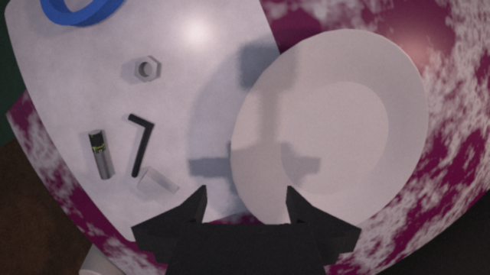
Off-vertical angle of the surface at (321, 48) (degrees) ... 62
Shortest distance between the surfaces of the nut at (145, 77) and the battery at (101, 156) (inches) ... 2.7
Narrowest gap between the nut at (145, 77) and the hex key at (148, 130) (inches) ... 1.3
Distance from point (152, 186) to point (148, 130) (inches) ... 2.2
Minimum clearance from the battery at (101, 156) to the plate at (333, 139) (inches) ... 4.9
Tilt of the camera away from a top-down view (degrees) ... 24
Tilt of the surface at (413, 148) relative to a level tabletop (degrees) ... 28
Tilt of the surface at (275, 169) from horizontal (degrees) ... 20
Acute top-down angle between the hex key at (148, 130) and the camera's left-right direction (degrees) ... 62
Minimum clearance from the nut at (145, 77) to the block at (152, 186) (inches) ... 3.3
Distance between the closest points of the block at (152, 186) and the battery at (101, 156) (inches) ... 1.2
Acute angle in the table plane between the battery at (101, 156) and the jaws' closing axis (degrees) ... 89
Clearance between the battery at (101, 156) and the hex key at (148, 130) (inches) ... 0.9
